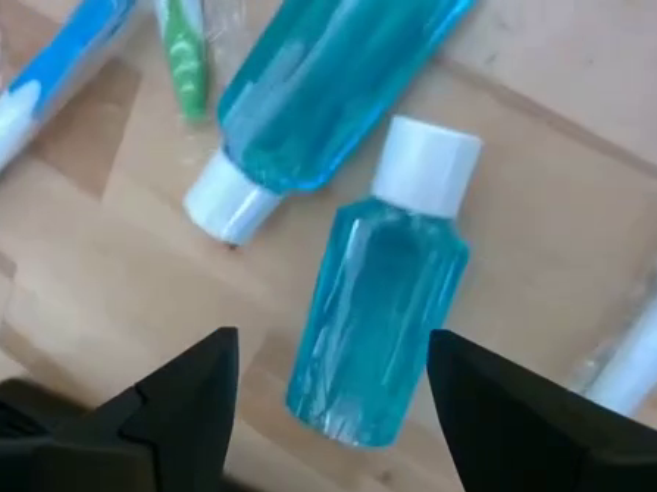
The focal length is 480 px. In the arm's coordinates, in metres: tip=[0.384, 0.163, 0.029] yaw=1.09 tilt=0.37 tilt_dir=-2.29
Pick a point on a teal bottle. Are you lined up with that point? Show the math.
Teal bottle: pixel (378, 317)
Where the gripper would land: (350, 323)
Error right in the image ≈ 0.007 m
Error up in the image ≈ 0.002 m
Image right, in the arm's axes = (cos(yaw), sin(yaw)) = (cos(1.09), sin(1.09)) = (0.462, 0.887)
Image up, in the arm's axes = (-sin(yaw), cos(yaw)) = (-0.887, 0.462)
Move = error right · image right + error up · image up = 0.007 · (0.462, 0.887) + 0.002 · (-0.887, 0.462) = (0.001, 0.007) m
Target = tip + move = (0.384, 0.163) + (0.001, 0.007) = (0.385, 0.170) m
Distance to move = √(0.001² + 0.007²) = 0.007 m
Lined up (within 0.02 m)? 0.007 < 0.02, so yes
